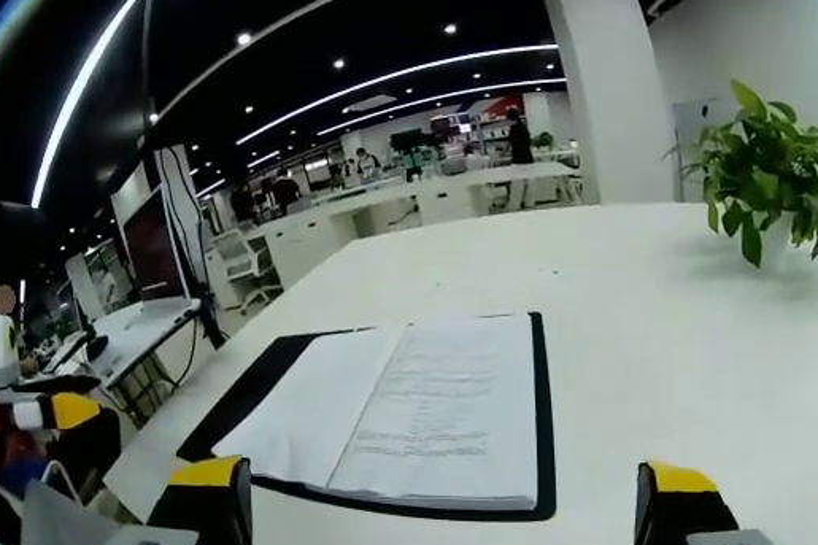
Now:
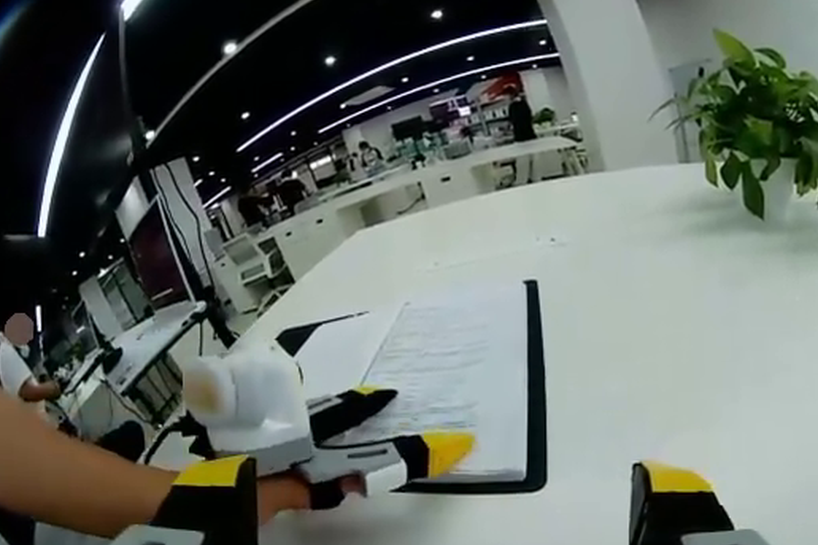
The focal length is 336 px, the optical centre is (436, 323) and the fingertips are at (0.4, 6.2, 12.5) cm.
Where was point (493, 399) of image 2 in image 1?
[502, 429]
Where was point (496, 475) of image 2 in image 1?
[506, 503]
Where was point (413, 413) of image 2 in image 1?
[422, 438]
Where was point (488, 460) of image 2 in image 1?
[499, 488]
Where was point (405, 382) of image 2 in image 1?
[413, 405]
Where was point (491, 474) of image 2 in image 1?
[501, 501]
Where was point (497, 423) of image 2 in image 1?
[507, 453]
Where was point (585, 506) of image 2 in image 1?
[589, 532]
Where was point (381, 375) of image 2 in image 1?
[388, 396]
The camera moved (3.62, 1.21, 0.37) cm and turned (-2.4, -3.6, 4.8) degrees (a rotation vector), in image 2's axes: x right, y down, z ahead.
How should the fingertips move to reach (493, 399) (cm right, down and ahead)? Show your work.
In image 1: (502, 429)
Lens distortion: too large to triangulate
Estimated depth: about 28.7 cm
Right of the camera: about 4.9 cm
Down from the camera: about 6.7 cm
From the fingertips = (right, down, depth) - fingertips = (4.9, 6.7, 28.7) - (0.4, 6.2, 12.5) = (4.5, 0.5, 16.2) cm
Between the fingers? no
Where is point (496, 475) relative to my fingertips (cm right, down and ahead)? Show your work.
In image 1: (506, 503)
Lens distortion: too large to triangulate
Estimated depth: about 22.4 cm
Right of the camera: about 4.3 cm
Down from the camera: about 11.1 cm
From the fingertips = (right, down, depth) - fingertips = (4.3, 11.1, 22.4) - (0.4, 6.2, 12.5) = (3.9, 4.9, 9.9) cm
Between the fingers? no
